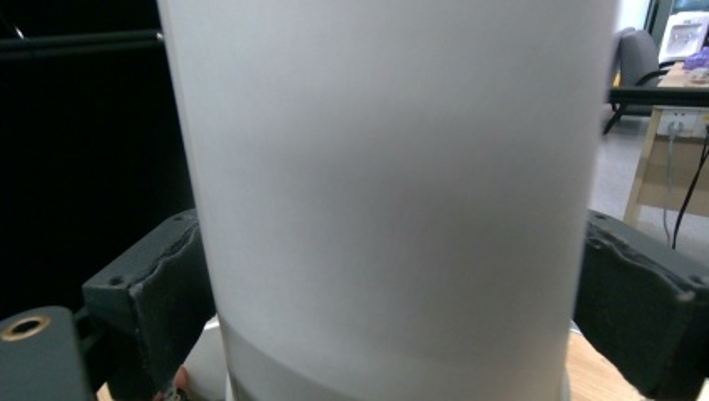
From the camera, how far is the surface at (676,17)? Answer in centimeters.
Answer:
340.5 centimetres.
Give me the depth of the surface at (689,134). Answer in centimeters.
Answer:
112.5 centimetres.
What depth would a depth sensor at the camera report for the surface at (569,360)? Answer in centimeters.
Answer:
40.1 centimetres.
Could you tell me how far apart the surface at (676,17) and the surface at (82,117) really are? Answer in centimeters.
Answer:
473.0 centimetres.
